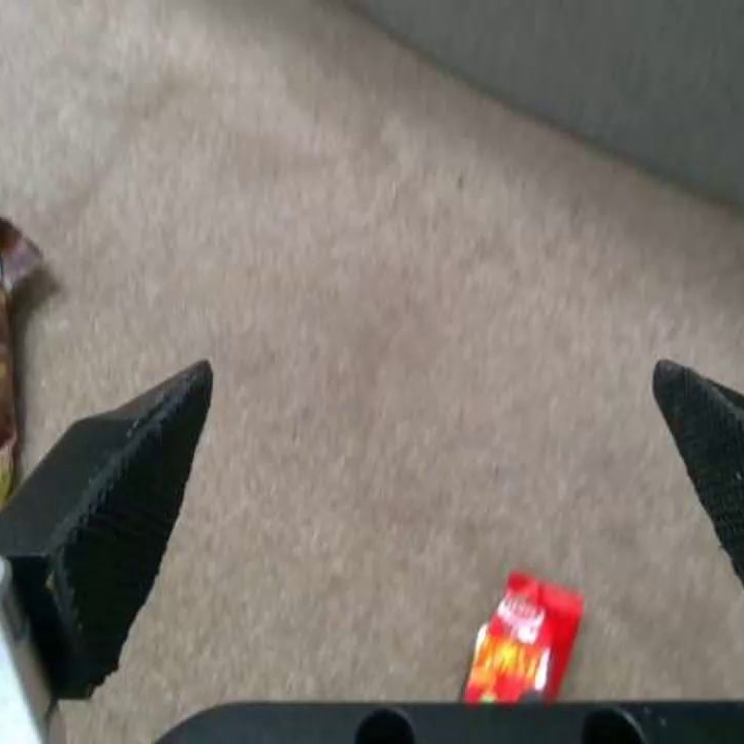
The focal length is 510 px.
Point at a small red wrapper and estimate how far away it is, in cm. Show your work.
Pixel: (523, 641)
Edge pixels: (479, 633), (570, 660)
Span in the image = √((570 − 479)² + (660 − 633)²) = 95 px
Actual span ≈ 4.2 cm
Depth = focal length × actual span ÷ span in the image = 510 × 4.2 ÷ 95 = 22.5 cm
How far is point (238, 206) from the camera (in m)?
0.324
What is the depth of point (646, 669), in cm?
23.1
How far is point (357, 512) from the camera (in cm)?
25.4
